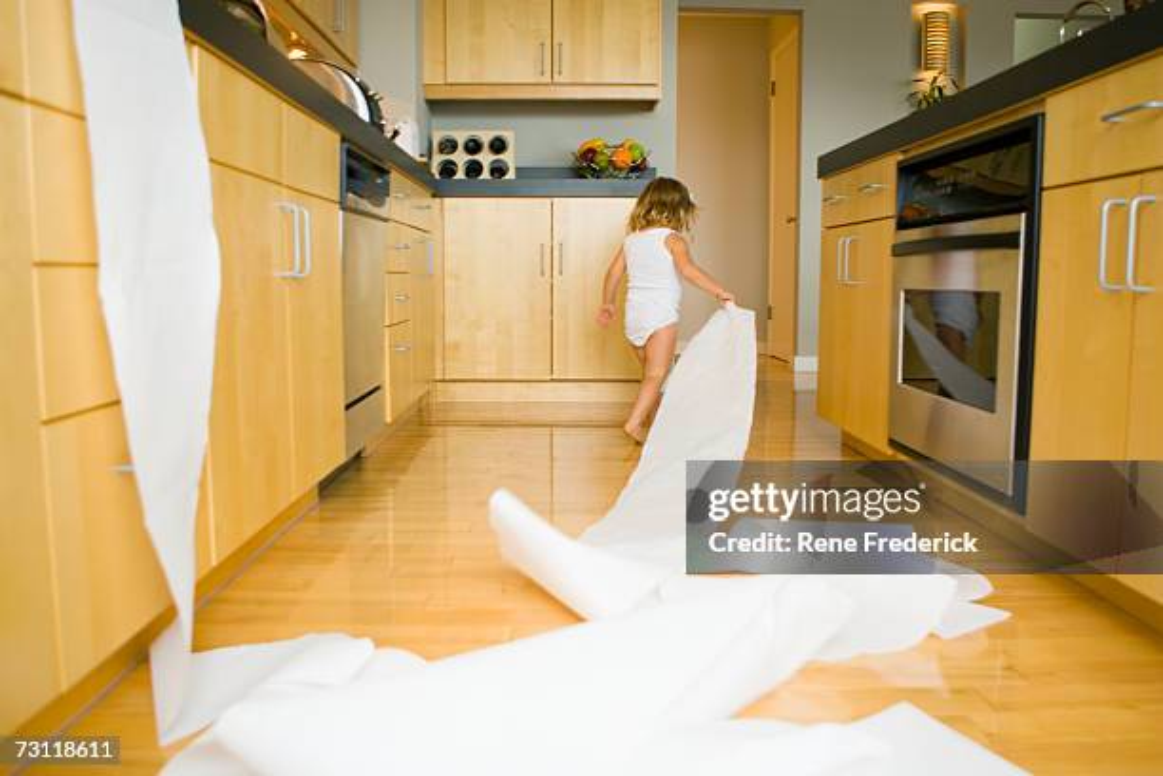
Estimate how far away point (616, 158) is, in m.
5.234
